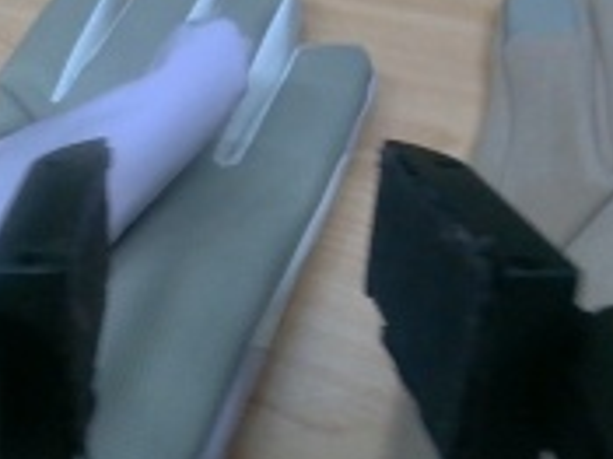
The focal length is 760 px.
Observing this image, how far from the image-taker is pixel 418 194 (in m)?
0.093

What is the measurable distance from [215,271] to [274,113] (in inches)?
2.10

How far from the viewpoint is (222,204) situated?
0.196 metres

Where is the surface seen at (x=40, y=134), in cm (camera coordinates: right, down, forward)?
(-6.8, -2.4, 18.6)

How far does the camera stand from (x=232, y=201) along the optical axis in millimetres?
196

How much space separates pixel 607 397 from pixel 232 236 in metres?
0.129

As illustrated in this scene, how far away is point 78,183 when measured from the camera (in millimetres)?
90

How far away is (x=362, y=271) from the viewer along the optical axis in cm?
21.4

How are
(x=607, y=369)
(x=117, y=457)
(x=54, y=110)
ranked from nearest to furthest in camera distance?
1. (x=607, y=369)
2. (x=117, y=457)
3. (x=54, y=110)

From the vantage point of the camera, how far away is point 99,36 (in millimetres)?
230

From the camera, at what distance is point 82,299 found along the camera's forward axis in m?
0.080

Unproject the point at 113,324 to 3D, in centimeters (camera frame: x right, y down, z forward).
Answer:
(-4.5, 2.2, 17.5)

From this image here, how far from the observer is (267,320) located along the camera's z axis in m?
0.187

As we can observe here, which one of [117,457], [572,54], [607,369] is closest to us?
[607,369]

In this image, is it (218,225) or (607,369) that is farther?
(218,225)

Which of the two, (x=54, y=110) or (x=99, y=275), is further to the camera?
(x=54, y=110)

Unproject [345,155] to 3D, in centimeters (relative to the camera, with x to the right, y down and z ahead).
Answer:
(1.0, -2.1, 21.6)

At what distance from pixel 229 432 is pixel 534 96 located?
0.127 meters

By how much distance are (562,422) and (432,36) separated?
19.9 centimetres

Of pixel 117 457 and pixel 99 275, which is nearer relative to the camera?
pixel 99 275

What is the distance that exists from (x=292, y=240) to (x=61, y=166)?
0.105m

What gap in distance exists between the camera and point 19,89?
21.6 cm

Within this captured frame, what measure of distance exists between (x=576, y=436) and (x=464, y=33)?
205 millimetres
